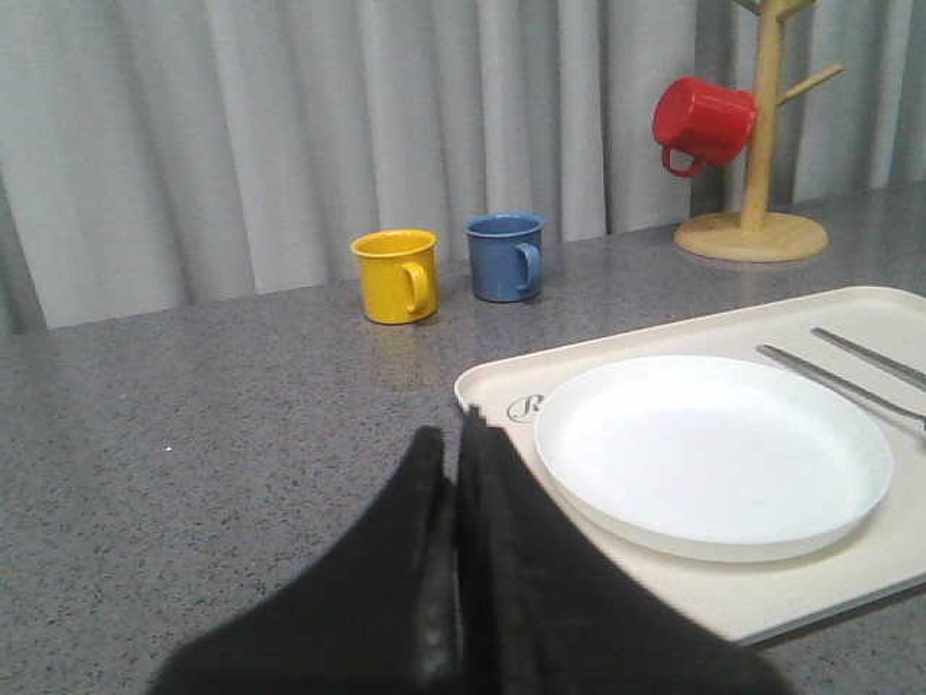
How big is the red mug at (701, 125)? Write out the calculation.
True size ≈ 8.8 cm
Edge pixels: (689, 175), (713, 84)
Size in the image = √((713 - 689)² + (175 - 84)²) = 94 px
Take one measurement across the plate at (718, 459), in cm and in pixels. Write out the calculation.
True size ≈ 17.5 cm
Edge pixels: (541, 458), (891, 458)
Size in the image = 891 - 541 = 350 px
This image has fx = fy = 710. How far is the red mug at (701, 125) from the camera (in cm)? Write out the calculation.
Distance from the camera = focal length · true size / size in the image = 710 · 8.8 / 94 = 66.5 cm
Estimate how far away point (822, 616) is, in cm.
29.5
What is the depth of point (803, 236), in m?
0.733
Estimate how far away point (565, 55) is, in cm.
75.3
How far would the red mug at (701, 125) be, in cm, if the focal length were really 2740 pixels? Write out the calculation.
Distance from the camera = focal length · true size / size in the image = 2740 · 8.8 / 94 = 256.5 cm
